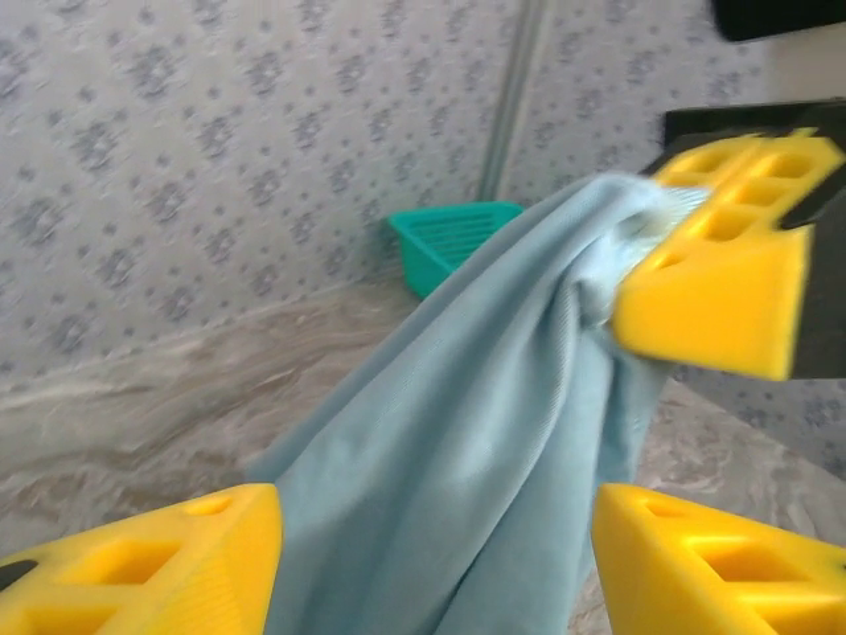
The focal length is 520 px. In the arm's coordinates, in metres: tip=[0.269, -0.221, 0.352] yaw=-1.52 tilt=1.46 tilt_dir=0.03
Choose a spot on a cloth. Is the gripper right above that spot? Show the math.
Cloth: at (450, 437)
Going straight down, the gripper lands at: (415, 598)
Offset right in the image ≈ 0.003 m
Offset up in the image ≈ 0.019 m
Image right, in the arm's axes = (cos(yaw), sin(yaw)) = (cos(-1.52), sin(-1.52)) = (0.051, -0.999)
Image up, in the arm's axes = (-sin(yaw), cos(yaw)) = (0.999, 0.051)
Move = offset right × image right + offset up × image up = 0.003 × (0.051, -0.999) + 0.019 × (0.999, 0.051) = (0.019, -0.002) m
Goal = tip + move = (0.269, -0.221) + (0.019, -0.002) = (0.288, -0.223) m
Length of the move = √(0.019² + (-0.002)²) = 0.019 m
Lined up (within 0.02 m)? 0.019 < 0.02, so yes
